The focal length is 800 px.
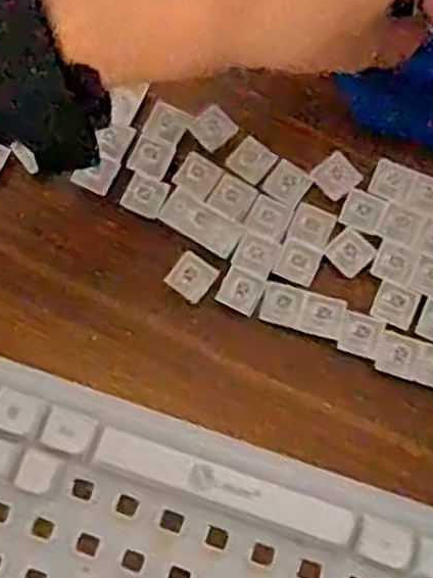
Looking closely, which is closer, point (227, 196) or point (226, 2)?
point (226, 2)

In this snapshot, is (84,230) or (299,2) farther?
(84,230)

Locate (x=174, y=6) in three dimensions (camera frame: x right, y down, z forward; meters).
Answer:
(-0.013, -0.089, 0.249)

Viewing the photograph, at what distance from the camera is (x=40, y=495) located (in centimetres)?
32.4

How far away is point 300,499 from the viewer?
322 millimetres

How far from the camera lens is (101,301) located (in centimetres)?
35.7

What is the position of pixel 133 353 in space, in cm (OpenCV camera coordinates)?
(-3.7, 2.8, 35.1)

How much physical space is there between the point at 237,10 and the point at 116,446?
0.579 feet

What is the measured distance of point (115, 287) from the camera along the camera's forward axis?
356 mm

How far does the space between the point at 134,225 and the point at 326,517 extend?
148 millimetres

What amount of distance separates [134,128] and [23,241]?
0.239 feet

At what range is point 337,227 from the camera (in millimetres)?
355

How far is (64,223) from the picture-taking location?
0.362 m

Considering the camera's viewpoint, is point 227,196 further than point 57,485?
Yes

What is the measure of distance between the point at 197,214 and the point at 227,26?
11.0 centimetres

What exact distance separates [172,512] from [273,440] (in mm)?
53

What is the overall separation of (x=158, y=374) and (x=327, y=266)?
8.8 cm

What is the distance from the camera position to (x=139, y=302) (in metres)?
0.354

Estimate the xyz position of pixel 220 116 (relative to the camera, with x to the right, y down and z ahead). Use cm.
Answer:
(0.2, -7.9, 36.7)

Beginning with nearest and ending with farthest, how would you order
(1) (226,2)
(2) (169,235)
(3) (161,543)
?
(1) (226,2) < (3) (161,543) < (2) (169,235)

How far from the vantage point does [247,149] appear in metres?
0.364

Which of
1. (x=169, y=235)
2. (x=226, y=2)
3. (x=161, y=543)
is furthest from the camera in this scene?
(x=169, y=235)

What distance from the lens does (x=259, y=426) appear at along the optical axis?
1.128ft
